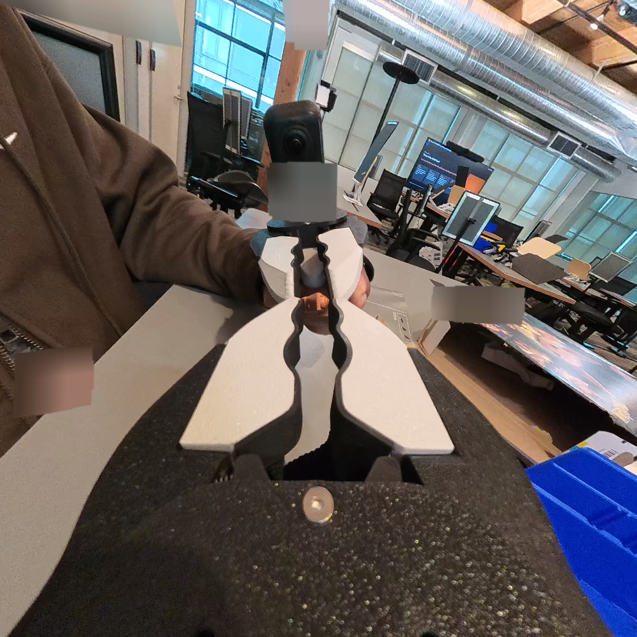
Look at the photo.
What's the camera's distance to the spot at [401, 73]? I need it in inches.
108.7 in.
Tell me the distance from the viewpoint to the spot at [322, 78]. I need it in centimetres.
498.8 cm.
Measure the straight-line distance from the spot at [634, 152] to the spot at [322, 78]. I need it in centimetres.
563.7 cm.
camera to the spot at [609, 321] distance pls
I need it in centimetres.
294.8 cm.
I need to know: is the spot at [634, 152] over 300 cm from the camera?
Yes.
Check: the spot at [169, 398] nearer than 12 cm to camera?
Yes.
